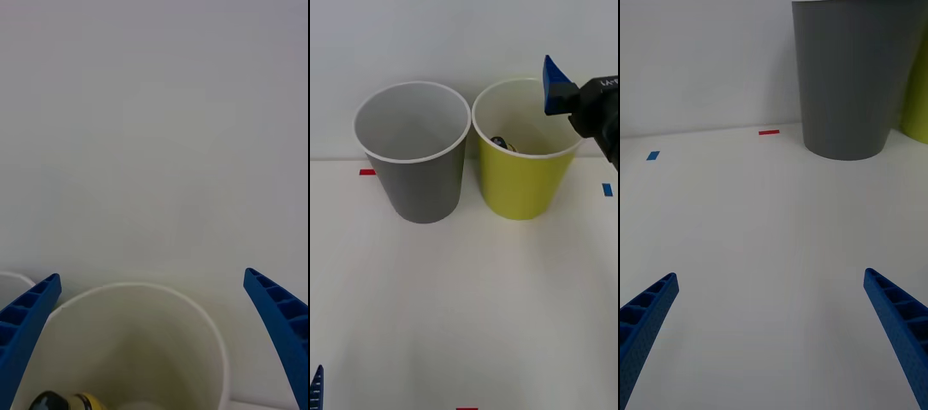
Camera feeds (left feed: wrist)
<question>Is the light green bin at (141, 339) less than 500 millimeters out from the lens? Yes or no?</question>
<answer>Yes</answer>
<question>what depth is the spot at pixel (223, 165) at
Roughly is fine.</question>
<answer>About 288 millimeters</answer>
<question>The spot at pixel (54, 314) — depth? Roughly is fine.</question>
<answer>About 301 millimeters</answer>
